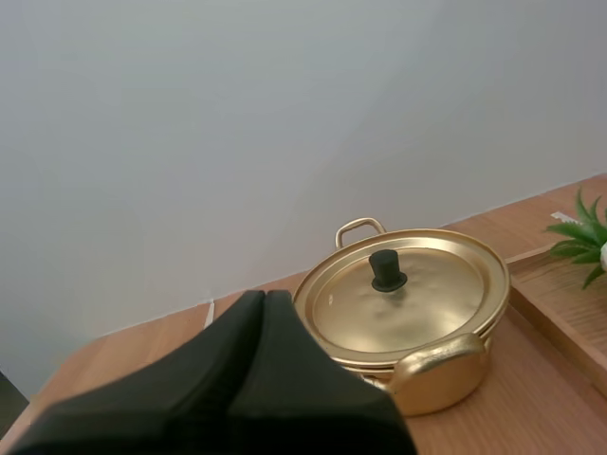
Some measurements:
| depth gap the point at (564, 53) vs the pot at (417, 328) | 7in |
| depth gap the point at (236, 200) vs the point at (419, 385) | 9in |
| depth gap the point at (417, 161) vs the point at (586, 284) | 6in |
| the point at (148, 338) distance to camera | 19in |
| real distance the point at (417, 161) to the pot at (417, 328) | 11in |
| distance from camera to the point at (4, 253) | 18in |
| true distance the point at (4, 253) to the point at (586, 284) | 25in |
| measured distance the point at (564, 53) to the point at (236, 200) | 17in |
